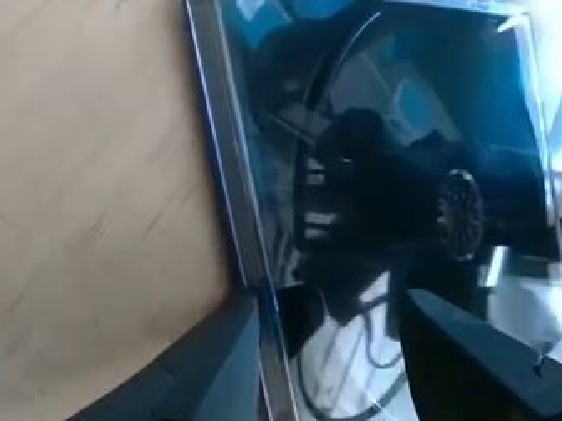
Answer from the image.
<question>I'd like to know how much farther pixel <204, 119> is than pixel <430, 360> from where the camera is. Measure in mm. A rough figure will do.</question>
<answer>about 22 mm</answer>
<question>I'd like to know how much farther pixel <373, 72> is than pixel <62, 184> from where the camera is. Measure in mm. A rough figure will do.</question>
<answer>about 49 mm</answer>
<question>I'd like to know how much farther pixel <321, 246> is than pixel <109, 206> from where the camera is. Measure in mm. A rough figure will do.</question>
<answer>about 26 mm</answer>
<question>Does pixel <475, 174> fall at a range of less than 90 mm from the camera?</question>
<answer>no</answer>
